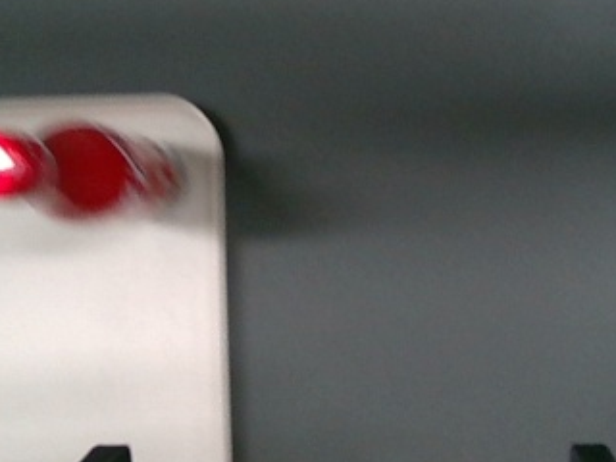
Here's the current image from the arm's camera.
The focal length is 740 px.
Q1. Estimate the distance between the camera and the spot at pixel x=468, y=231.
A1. Its depth is about 18.5 inches.

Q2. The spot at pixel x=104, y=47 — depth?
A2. 19.2 inches.

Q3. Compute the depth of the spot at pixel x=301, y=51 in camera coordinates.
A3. 18.8 inches or so.

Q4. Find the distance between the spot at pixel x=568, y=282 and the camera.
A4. Approximately 18.2 inches.

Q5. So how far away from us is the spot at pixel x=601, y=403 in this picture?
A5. Roughly 18.2 inches.

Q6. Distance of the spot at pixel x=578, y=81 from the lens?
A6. It's 18.1 inches away.

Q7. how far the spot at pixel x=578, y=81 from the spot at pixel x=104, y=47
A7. Straight line: 12.0 inches.

